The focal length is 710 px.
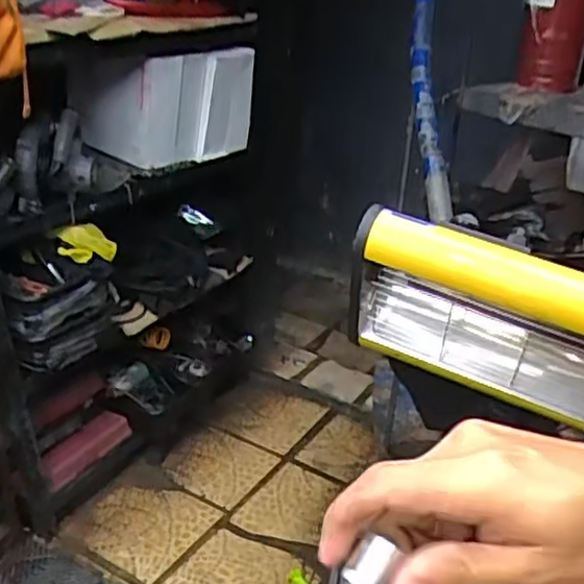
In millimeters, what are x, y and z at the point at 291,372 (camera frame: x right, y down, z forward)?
(-1, 274, 2387)

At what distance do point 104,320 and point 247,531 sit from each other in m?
0.642

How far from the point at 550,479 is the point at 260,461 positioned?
1793 mm

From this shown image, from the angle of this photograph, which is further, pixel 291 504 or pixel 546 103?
pixel 291 504

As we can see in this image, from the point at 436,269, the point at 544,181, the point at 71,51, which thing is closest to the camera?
the point at 436,269

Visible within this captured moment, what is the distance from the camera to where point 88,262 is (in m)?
1.557

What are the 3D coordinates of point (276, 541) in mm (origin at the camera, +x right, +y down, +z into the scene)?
(-38, 625, 1740)

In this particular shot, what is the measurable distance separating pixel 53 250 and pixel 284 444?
91.2 centimetres

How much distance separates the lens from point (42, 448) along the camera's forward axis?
1.727 metres

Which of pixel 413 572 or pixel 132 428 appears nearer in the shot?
pixel 413 572

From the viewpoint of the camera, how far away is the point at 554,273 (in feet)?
2.346

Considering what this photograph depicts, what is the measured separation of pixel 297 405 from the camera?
2.259 m

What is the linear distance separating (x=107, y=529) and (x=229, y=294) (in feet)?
2.548

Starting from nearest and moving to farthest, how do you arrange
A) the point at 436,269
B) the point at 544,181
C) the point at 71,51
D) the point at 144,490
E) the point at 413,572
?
the point at 413,572, the point at 436,269, the point at 71,51, the point at 144,490, the point at 544,181

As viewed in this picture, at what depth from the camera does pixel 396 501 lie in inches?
10.63

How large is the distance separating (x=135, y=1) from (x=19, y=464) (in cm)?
106.4

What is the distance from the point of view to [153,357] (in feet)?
6.380

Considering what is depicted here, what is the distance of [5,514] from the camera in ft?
5.336

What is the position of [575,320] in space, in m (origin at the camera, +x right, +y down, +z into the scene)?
(0.276, 0.029, 0.696)

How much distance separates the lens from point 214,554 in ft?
5.570

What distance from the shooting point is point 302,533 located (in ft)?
5.765

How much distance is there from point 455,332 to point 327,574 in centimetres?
107.0

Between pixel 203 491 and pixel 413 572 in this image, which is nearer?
pixel 413 572
